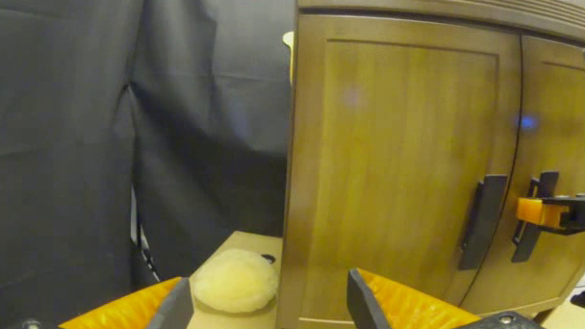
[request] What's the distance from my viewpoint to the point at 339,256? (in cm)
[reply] 42.7
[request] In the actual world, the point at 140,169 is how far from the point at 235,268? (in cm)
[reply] 57.7
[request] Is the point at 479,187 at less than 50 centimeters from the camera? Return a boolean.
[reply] true
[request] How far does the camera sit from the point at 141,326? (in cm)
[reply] 10.2
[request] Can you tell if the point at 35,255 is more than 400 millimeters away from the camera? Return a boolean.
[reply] true
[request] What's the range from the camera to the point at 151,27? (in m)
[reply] 0.839
